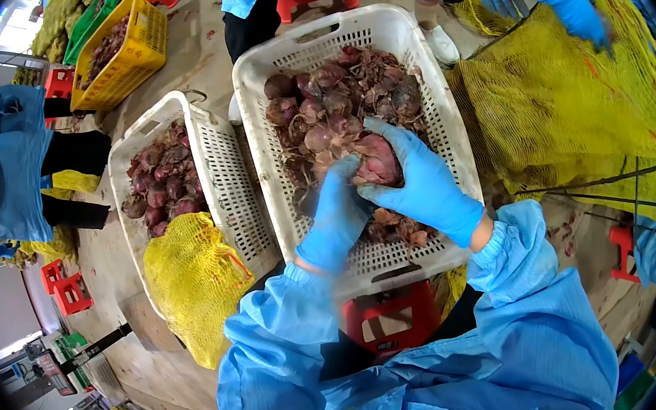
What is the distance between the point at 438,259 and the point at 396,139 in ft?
1.097

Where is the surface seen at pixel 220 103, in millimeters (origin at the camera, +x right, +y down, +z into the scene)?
(-395, -370, 794)

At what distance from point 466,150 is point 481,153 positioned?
183 millimetres

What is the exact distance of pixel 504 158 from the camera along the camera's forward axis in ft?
1.577

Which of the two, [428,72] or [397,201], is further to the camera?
[428,72]

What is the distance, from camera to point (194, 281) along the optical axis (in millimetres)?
497

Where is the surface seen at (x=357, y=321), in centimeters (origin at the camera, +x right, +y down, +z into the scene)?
(8.8, 34.6, 67.3)

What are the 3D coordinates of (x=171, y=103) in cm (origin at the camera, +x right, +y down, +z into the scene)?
(-42.1, -27.0, 52.6)

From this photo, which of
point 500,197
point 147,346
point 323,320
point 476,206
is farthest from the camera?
point 147,346

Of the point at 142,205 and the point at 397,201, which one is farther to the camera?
the point at 142,205

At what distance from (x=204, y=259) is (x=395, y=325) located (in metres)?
0.664

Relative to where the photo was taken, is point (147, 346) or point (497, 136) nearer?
point (497, 136)

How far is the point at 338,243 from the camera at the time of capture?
0.967 ft

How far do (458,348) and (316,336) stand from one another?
0.865ft

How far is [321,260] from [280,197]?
257mm

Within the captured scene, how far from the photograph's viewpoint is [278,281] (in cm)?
29.9

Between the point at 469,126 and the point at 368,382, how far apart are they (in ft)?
2.075

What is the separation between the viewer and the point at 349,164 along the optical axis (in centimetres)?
26.2

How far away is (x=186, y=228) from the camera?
0.508 m

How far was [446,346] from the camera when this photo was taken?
1.152 feet

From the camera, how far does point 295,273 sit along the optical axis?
29.7 cm

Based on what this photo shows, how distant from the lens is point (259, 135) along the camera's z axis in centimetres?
50.3

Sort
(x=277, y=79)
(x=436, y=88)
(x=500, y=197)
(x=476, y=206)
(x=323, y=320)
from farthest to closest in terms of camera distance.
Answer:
(x=500, y=197)
(x=277, y=79)
(x=436, y=88)
(x=323, y=320)
(x=476, y=206)
